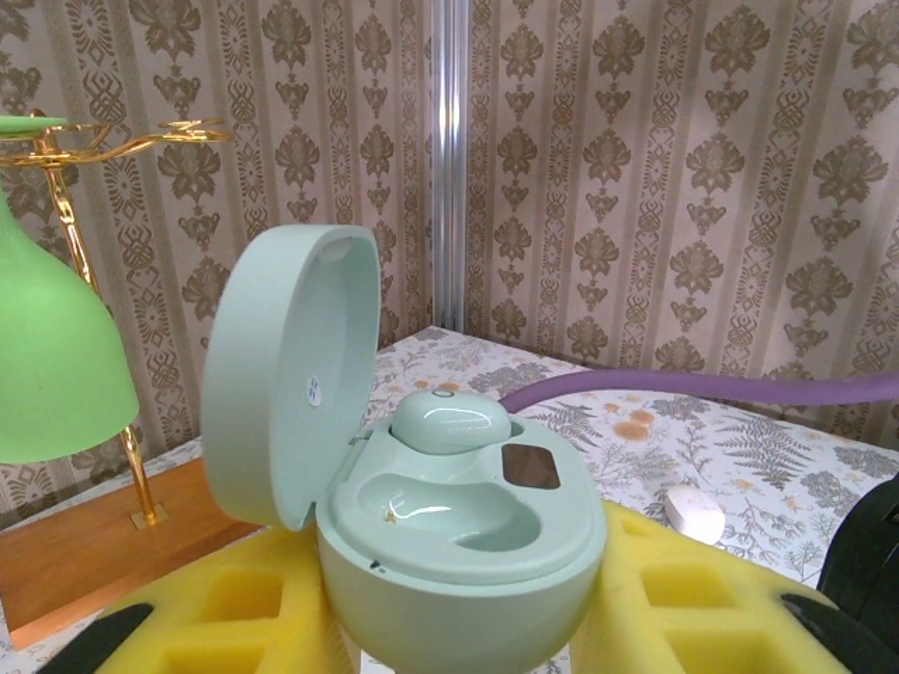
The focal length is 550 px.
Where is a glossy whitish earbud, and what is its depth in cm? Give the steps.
Location: (436, 421)
Edge pixels: (392, 421), (510, 421)
Apparent size = 510 - 392 = 118 px
Actual size ≈ 2.0 cm
Depth = focal length * actual size / apparent size = 550 * 2.0 / 118 = 9.3 cm
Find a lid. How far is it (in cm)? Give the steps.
Location: (298, 274)
Edge pixels: (271, 523), (306, 224)
Apparent size = sqrt((306 - 271)^2 + (523 - 224)^2) = 301 px
Actual size ≈ 3.7 cm
Depth = focal length * actual size / apparent size = 550 * 3.7 / 301 = 6.8 cm
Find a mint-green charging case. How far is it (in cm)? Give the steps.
Location: (460, 558)
Edge pixels: (223, 295), (559, 648)
Apparent size = sqrt((559 - 223)^2 + (648 - 295)^2) = 487 px
Actual size ≈ 5.9 cm
Depth = focal length * actual size / apparent size = 550 * 5.9 / 487 = 6.7 cm
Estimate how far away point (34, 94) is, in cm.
45.0
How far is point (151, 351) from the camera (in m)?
0.58
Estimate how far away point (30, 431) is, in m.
0.28
